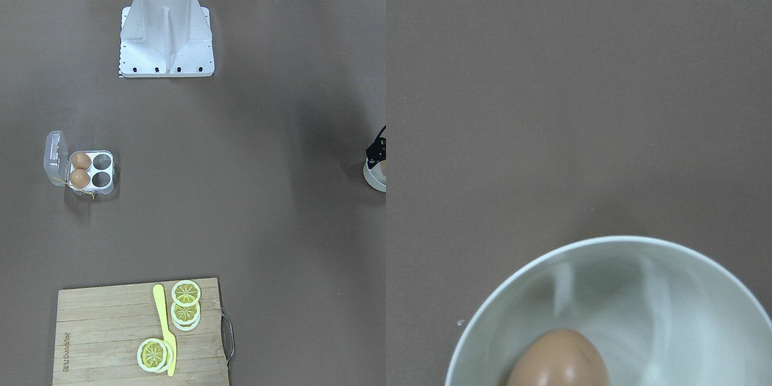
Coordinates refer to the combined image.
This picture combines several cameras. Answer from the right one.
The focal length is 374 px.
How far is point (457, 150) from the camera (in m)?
0.172
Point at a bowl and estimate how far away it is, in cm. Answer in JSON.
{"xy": [719, 322], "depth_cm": 15.7}
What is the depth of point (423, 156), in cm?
17.2
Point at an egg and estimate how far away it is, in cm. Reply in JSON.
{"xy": [559, 362], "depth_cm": 15.1}
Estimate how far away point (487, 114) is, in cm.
17.3
